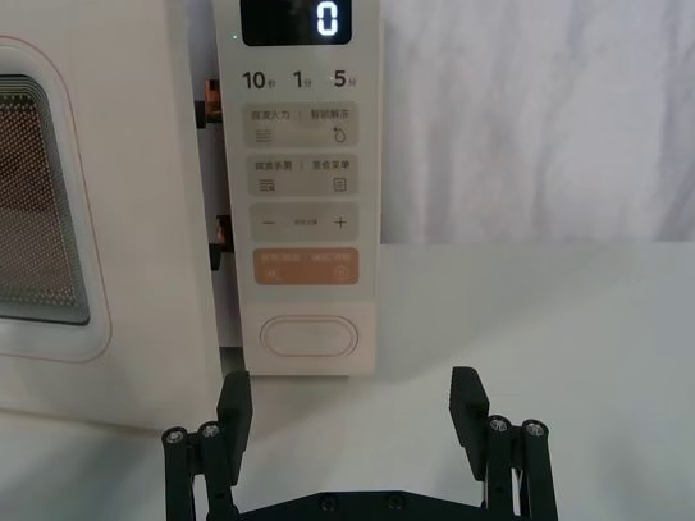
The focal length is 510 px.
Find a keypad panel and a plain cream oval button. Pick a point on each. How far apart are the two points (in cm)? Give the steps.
Keypad panel: pixel (298, 163), depth ≈ 26.0 cm
Plain cream oval button: pixel (309, 338), depth ≈ 29.7 cm
Offset in the image plane ≈ 9.9 cm
Depth offset = 29.7 − 26.0 = 3.7 cm
Distance = √(offset in the image plane² + depth offset²) = √(9.9² + 3.7²) = 10.6 cm
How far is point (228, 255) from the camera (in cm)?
29.6
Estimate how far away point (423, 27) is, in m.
0.53
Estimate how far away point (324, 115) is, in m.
0.25
